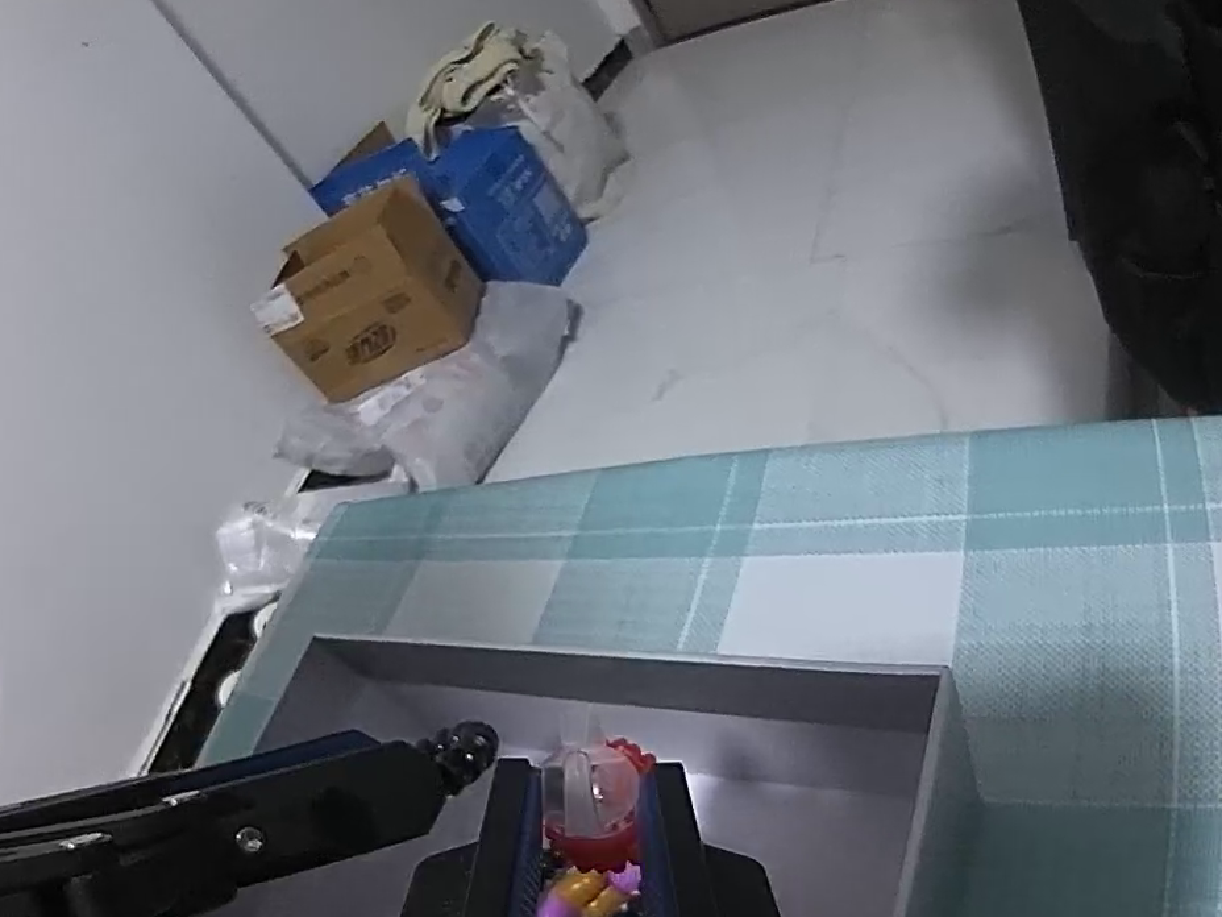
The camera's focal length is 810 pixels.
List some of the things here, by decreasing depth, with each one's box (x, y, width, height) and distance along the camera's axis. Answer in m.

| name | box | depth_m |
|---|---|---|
| white plastic bag | [471, 33, 157, 187] | 1.383 |
| blue box | [311, 126, 276, 159] | 1.203 |
| white plastic bag | [216, 481, 194, 134] | 1.069 |
| white plastic bag | [277, 282, 296, 208] | 1.059 |
| brown cardboard box | [254, 177, 228, 225] | 1.045 |

